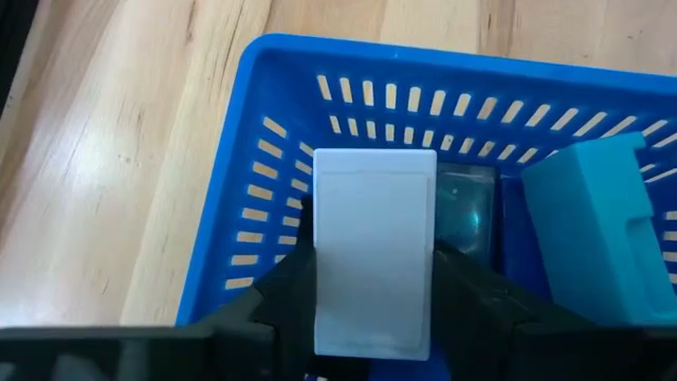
**Is distance camera to the flat white block @ (376, 254) smaller than 4.2 centimetres? (Y/N)**
N

**What depth would a depth sensor at the camera report for the blue tray @ (264, 126)? Roughly is fine. Write numbers in words.**
ten centimetres

**what is distance of the teal block @ (598, 234) to the camera
Roughly is fine. Write numbers in words.**
eight centimetres

**Judging from the image, how far is the blue tray @ (264, 126) from the teal block @ (598, 234)? Roughly is fine. Write numbers in words.**
nine centimetres

**I need to know which of the spot at (24, 184) and the spot at (197, 239) is farther from the camera.**
the spot at (24, 184)

**how far away is the spot at (255, 305) from the camera in this shot
Roughly is fine. Write numbers in words.**
six centimetres

